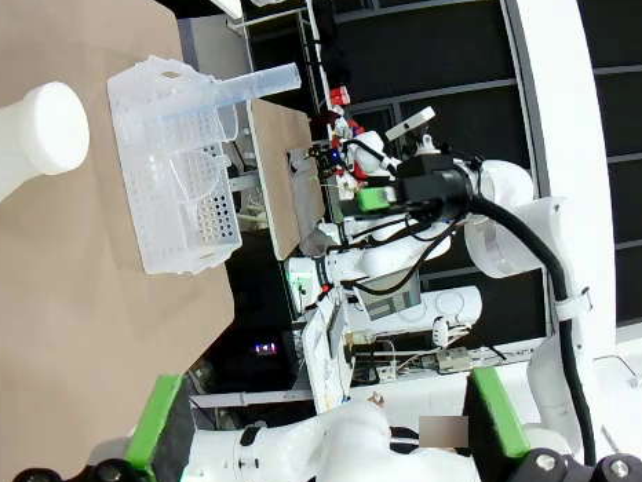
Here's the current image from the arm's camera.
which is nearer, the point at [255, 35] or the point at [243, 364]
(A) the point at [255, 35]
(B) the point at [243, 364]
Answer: (B) the point at [243, 364]
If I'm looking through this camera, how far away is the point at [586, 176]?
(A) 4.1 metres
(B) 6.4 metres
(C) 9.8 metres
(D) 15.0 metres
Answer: (A) 4.1 metres
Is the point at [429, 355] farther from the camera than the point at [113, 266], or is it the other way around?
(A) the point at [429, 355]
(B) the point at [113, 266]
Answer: (A) the point at [429, 355]
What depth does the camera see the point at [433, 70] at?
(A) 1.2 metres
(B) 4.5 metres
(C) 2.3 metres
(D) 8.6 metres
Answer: (B) 4.5 metres
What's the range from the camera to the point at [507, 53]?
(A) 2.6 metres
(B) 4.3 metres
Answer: (B) 4.3 metres
